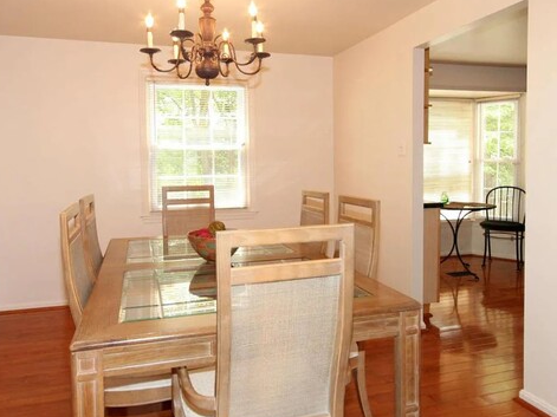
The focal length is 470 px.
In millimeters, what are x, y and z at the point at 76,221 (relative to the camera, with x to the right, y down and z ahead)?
(-869, 56, 1981)

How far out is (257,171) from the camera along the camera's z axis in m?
4.47

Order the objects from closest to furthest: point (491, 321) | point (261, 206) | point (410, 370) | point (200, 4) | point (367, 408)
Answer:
point (410, 370), point (367, 408), point (200, 4), point (491, 321), point (261, 206)

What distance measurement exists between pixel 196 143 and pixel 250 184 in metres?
0.63

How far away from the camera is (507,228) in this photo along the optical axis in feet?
17.3

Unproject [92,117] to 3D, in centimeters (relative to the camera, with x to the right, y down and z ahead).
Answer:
(-160, -78, 397)

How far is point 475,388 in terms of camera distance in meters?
2.64

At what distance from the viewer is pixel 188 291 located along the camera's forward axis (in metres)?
1.76

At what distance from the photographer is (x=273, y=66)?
4.44 metres

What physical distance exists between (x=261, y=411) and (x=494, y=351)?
243cm

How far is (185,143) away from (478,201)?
13.2 ft

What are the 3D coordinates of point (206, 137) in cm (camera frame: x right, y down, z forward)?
(-67, -66, 432)

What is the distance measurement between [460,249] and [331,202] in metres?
2.61

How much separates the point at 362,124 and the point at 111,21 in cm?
217

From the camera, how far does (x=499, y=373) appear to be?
111 inches

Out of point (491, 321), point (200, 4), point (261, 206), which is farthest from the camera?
point (261, 206)

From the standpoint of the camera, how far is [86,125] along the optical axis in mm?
3956

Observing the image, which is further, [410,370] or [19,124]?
[19,124]

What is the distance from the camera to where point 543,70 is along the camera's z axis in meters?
2.32

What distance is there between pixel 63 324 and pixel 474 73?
5009 millimetres

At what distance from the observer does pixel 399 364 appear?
1650 mm

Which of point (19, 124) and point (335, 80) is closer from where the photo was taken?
point (19, 124)

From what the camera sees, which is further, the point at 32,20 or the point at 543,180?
the point at 32,20
